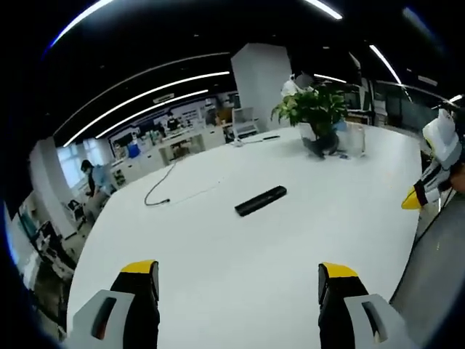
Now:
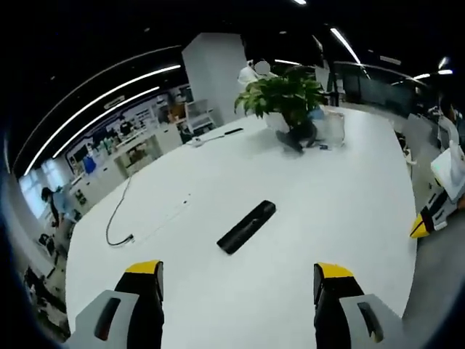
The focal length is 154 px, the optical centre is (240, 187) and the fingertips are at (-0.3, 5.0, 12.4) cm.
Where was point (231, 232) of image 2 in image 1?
[249, 201]
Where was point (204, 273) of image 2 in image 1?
[218, 227]
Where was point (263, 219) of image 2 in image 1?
[275, 197]
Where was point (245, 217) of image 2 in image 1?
[263, 193]
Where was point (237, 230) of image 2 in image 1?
[254, 201]
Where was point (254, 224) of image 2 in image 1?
[268, 199]
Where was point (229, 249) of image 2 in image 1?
[243, 212]
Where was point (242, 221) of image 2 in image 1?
[259, 195]
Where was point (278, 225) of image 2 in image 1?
[286, 203]
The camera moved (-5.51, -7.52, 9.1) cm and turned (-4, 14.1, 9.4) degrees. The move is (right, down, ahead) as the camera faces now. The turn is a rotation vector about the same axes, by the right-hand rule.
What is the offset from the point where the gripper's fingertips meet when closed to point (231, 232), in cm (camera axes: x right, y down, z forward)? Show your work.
In image 1: (249, 201)
Lens distortion: small
With the camera's turn undone = (249, 201) rotated by (4, -14.1, -9.4) degrees = (212, 192)
Parallax in y = 192 − 232 = -40 px
Pixels from centre = 192 − 187 = 5 px
Depth = (focal length × move down − pixels from centre × move ahead) ÷ parallax = (154 × (-7.52) − 5 × 9.1) ÷ (-40) = (-1158.08 − 45.5) ÷ (-40) = -1203.58 ÷ (-40) = 30.1 cm
Right of the camera ≈ -1.7 cm
Down from the camera ≈ 9.0 cm
From the fingertips = (right, down, depth) − fingertips = (-1.7, 9.0, 30.1) − (-0.3, 5.0, 12.4) = (-1.4, 4.0, 17.7) cm
Between the fingers? no
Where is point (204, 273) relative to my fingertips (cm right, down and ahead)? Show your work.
In image 1: (218, 227)
Lens distortion: too large to triangulate
Estimated depth ≈ 24.7 cm
Right of the camera ≈ -6.6 cm
Down from the camera ≈ 15.9 cm
From the fingertips = (right, down, depth) − fingertips = (-6.6, 15.9, 24.7) − (-0.3, 5.0, 12.4) = (-6.3, 10.9, 12.3) cm
Between the fingers? no
